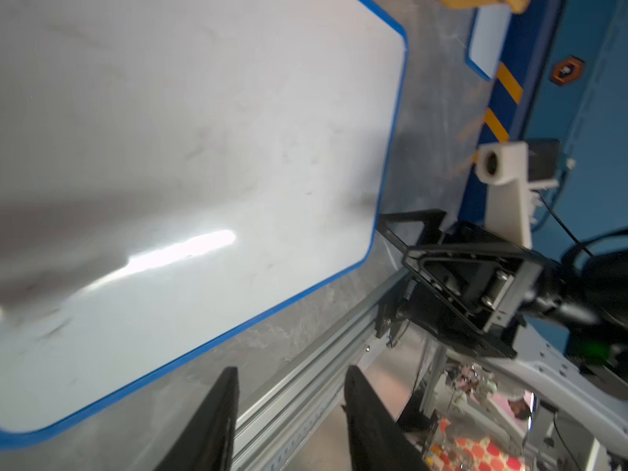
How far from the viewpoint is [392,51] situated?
229 mm

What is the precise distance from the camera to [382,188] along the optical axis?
29.1cm

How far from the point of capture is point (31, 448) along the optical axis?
0.10 meters

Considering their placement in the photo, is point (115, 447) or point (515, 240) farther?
point (515, 240)

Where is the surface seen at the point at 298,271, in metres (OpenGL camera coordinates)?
(-0.014, -0.027, -0.215)

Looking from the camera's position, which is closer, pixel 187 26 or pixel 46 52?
pixel 46 52

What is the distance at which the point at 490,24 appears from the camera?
1.366ft

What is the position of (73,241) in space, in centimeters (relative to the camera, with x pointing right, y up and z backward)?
(-9.3, -0.2, -9.5)

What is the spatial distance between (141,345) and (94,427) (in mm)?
41

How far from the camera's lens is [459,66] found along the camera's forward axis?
36.9 centimetres

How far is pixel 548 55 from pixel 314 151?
608mm

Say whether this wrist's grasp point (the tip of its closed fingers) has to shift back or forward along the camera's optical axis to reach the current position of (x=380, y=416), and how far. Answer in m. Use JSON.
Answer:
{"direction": "back", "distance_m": 0.024}

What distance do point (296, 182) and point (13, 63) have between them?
0.449 feet

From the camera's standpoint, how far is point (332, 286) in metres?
0.27

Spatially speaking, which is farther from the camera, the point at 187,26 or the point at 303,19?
the point at 303,19

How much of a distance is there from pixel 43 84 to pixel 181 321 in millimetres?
113

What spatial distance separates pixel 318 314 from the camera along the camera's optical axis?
0.867 ft

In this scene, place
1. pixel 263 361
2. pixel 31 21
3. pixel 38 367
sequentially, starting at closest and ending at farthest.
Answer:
pixel 31 21 < pixel 38 367 < pixel 263 361

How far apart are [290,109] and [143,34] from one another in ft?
0.27

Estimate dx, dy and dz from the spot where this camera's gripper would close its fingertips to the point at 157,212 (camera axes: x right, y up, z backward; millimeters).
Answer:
(-65, 59, -20)

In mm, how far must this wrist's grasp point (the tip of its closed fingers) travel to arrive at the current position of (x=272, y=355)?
138

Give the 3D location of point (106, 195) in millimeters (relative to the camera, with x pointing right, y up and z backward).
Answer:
(-83, 15, -99)

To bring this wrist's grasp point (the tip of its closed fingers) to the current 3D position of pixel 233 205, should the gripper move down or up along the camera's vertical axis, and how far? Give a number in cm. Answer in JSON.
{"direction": "up", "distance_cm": 6.5}

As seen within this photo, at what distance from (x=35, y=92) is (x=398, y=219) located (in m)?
0.29

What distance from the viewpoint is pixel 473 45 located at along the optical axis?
38.7cm

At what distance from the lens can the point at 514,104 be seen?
1.870 ft

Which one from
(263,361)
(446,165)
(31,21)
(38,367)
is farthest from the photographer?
(446,165)
